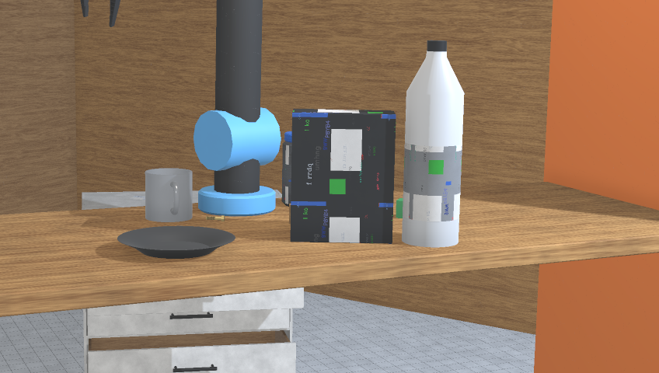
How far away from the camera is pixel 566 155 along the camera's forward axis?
2329mm

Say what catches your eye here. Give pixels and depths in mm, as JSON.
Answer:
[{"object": "plate", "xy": [176, 241], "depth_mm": 1724}, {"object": "mug", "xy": [168, 195], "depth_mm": 1880}]

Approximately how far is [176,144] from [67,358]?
151.2cm

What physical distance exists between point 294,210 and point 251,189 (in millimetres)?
246

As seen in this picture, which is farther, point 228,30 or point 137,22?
point 137,22

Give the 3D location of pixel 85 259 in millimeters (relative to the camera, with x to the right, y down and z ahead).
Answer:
(-346, 103, 1614)

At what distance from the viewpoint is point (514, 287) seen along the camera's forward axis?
14.474 feet

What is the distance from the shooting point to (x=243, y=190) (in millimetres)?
1968

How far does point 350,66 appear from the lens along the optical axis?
468.8 cm

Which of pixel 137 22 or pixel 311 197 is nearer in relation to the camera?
pixel 311 197

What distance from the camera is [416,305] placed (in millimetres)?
4662

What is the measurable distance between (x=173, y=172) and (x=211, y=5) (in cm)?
319.9

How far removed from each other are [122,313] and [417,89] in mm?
1680

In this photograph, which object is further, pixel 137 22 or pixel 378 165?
pixel 137 22

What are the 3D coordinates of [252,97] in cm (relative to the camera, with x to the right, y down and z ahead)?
(-13.2, -15.2, 195.0)

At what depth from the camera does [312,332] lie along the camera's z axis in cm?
436.1

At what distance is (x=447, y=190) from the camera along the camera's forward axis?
5.667 feet

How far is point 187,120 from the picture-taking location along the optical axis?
5.20 meters
